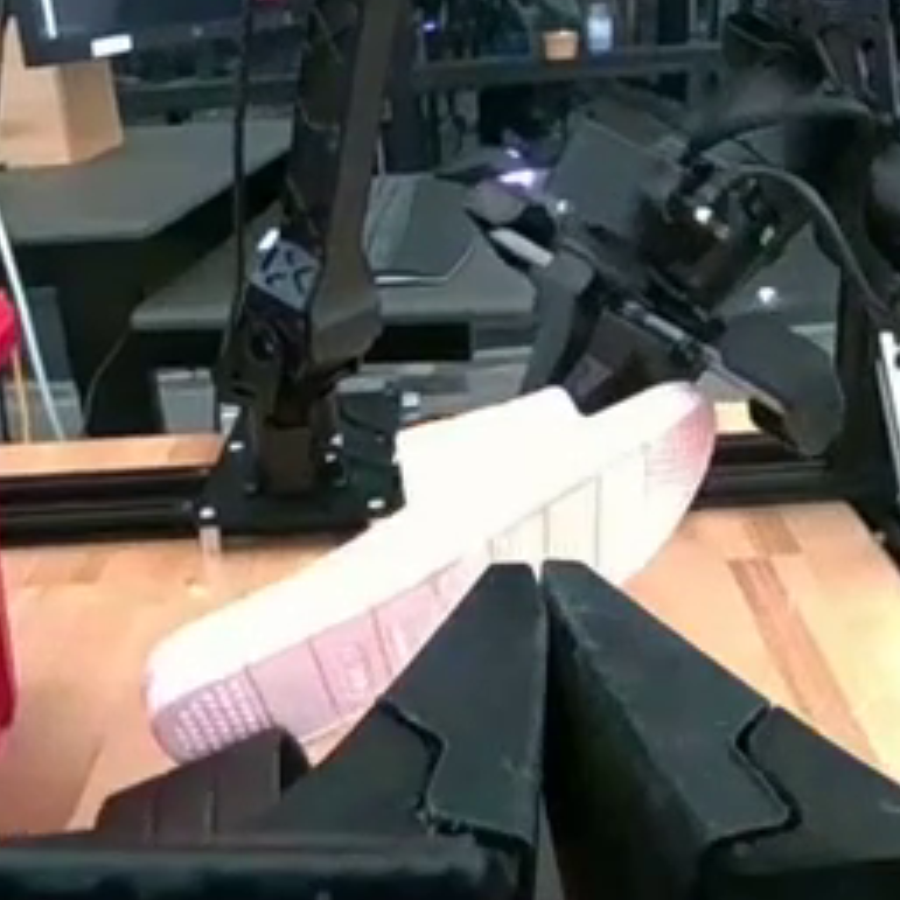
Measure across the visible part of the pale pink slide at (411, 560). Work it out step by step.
Real size ≈ 24.7 cm
Edges: (149, 698), (710, 404)
Size in pixels = sqrt((710 - 149)^2 + (698 - 404)^2) = 633 px
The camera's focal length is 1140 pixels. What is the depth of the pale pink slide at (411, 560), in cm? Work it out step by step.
Distance = focal length * real size / size in pixels = 1140 * 24.7 / 633 = 44.5 cm
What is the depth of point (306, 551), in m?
0.720
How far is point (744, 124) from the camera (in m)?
0.464
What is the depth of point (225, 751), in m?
0.422
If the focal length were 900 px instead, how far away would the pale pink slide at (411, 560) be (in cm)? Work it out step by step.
Distance = focal length * real size / size in pixels = 900 * 24.7 / 633 = 35.1 cm
